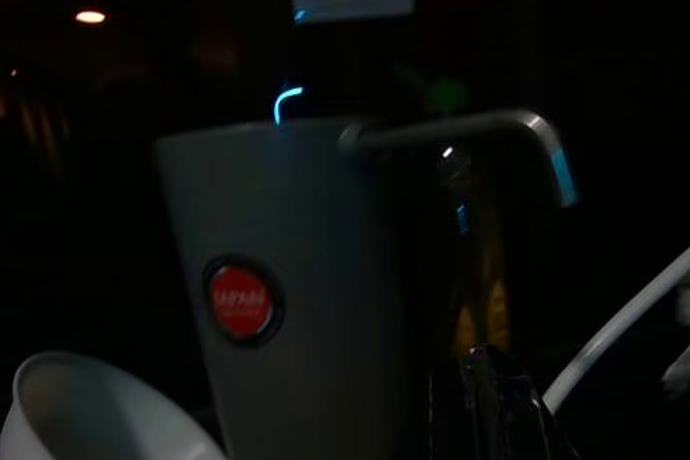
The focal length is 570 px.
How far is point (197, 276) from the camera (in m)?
0.285
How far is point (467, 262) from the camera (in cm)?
34.6
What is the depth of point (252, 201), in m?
0.265
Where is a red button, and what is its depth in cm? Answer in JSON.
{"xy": [239, 294], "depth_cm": 27.6}
